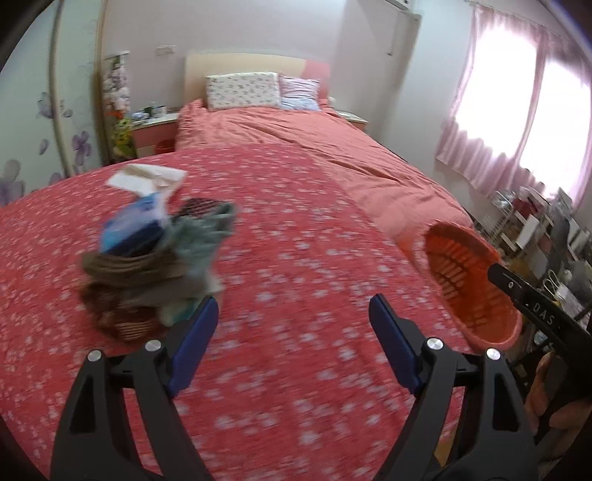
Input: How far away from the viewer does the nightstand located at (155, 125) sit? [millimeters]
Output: Around 1353 millimetres
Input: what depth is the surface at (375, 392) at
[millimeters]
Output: Around 143 millimetres
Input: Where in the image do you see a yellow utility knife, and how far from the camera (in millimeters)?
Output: I can't see the yellow utility knife here.
